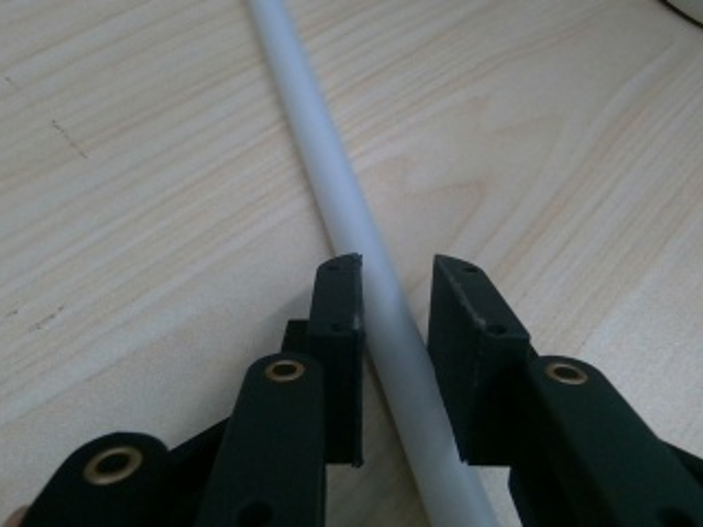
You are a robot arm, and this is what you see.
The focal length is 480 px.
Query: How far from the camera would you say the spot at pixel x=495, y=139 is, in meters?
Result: Close to 0.15 meters.
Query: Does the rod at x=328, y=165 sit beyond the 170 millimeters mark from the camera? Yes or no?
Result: no
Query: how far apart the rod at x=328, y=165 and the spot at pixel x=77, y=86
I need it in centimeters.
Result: Just about 9 centimeters.
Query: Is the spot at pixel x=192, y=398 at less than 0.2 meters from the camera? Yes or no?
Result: yes
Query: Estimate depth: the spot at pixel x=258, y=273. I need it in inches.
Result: Around 5 inches.
